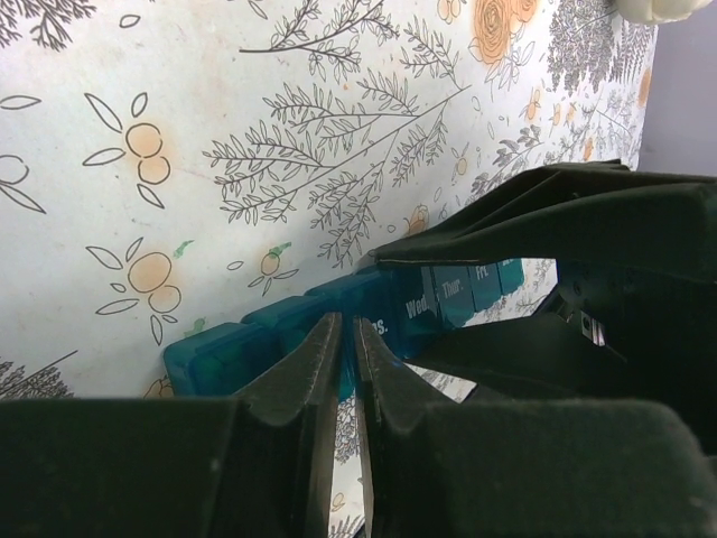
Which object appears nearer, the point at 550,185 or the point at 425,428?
the point at 425,428

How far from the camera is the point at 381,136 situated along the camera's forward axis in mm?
184

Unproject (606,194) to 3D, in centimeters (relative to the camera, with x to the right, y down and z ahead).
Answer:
(7.0, -2.1, 11.8)

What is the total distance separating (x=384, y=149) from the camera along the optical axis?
188 millimetres

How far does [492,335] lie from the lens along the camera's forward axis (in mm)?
191

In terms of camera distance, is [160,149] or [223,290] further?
[223,290]

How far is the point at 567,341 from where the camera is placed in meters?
0.18

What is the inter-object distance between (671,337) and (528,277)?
22.4cm

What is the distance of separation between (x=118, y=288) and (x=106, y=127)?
0.04 meters

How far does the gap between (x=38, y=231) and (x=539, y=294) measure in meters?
0.37

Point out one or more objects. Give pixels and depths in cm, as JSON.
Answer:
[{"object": "strip", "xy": [280, 319], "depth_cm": 14.2}]

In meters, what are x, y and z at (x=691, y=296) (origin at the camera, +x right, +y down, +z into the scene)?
(0.095, 0.006, 0.120)

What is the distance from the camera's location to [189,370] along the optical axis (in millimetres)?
123

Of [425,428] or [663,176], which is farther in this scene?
[663,176]

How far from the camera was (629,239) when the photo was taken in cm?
11.4

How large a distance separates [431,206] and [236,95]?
0.12 metres

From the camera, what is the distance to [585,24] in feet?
1.04

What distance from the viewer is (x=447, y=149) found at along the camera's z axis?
0.732 feet
